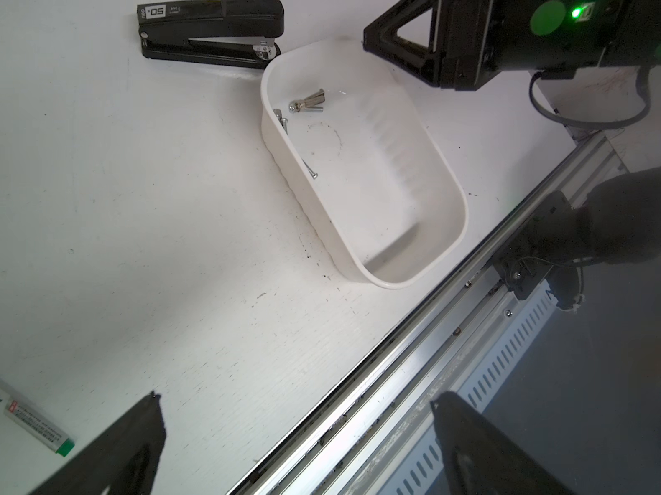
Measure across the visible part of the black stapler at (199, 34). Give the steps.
Real size ≈ 14.5 cm
Opposite edges: (139, 34), (281, 34)
Size in pixels = 281 - 139 = 142 px
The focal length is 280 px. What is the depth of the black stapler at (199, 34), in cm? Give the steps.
Depth = focal length * real size / size in pixels = 280 * 14.5 / 142 = 28.6 cm
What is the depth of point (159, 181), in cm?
28.0
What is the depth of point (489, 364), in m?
0.361
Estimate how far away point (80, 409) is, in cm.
22.8
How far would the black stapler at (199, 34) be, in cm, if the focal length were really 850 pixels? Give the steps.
Depth = focal length * real size / size in pixels = 850 * 14.5 / 142 = 86.8 cm
